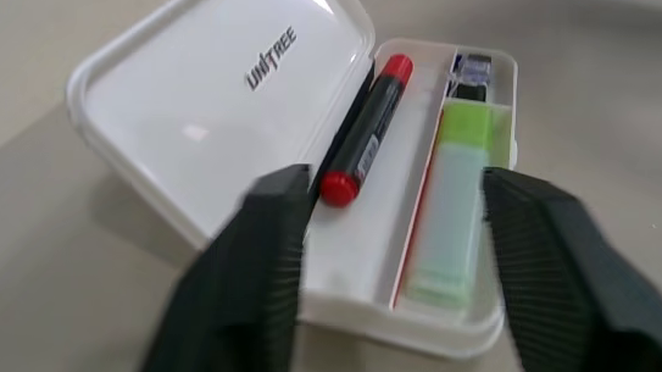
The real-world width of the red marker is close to 0.017 m.
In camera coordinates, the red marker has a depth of 0.229 m.
